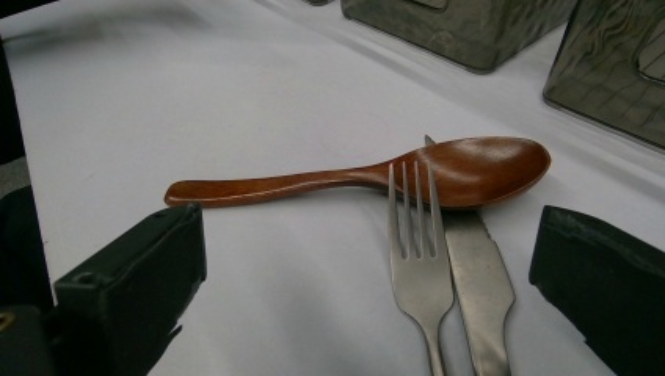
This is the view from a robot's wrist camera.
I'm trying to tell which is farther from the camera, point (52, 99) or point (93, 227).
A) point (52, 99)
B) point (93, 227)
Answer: A)
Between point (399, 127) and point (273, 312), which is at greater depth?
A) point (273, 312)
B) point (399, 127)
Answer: B)
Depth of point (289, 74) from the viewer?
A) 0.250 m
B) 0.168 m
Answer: A)
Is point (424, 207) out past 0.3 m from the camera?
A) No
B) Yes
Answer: A)
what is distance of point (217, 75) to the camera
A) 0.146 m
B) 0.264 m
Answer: B)
